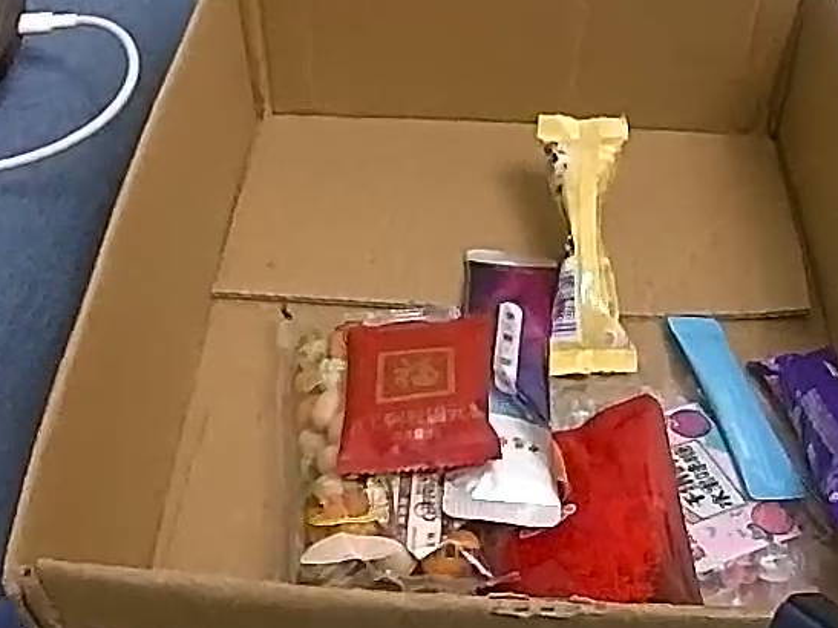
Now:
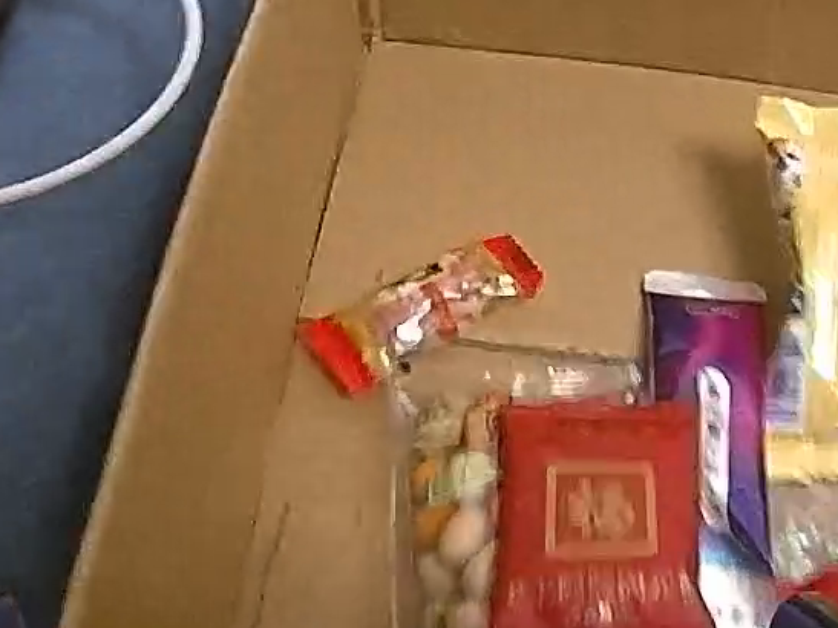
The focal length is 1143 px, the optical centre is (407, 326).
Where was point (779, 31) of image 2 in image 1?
[564, 80]
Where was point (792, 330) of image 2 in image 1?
[567, 268]
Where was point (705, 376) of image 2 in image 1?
[504, 306]
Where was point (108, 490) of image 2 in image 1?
[80, 323]
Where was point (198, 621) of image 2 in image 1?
[139, 462]
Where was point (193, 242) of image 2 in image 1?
[134, 195]
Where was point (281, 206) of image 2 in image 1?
[195, 202]
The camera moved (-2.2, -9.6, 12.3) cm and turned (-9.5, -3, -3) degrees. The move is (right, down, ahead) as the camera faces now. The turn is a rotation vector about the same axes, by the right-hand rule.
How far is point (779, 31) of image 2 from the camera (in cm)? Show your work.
In image 1: (564, 80)
Lens distortion: too large to triangulate
Depth by eye ≈ 38.8 cm
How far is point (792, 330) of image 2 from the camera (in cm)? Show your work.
In image 1: (567, 268)
Lens distortion: too large to triangulate
Depth by eye ≈ 32.1 cm
